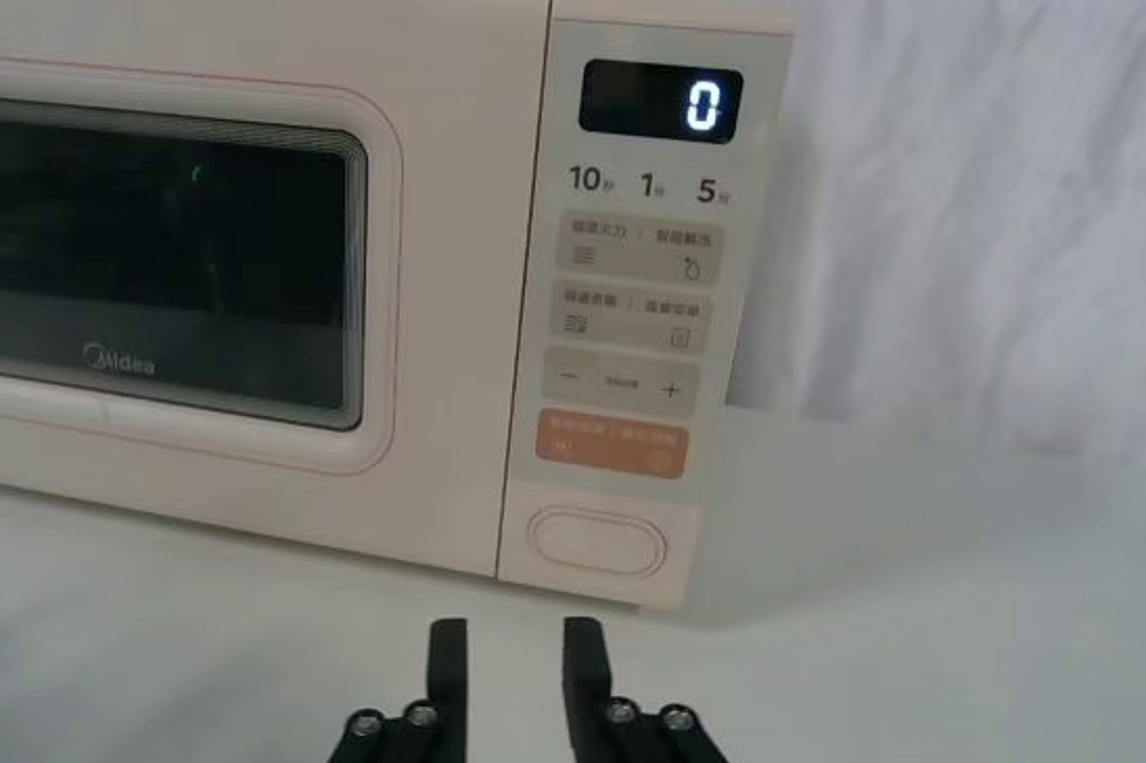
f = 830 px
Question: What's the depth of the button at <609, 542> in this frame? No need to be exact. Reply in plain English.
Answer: The estimated depth of the button at <609, 542> from the camera is 342mm.

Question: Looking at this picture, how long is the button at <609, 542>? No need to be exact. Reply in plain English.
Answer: The estimated length of the button at <609, 542> is 58mm.

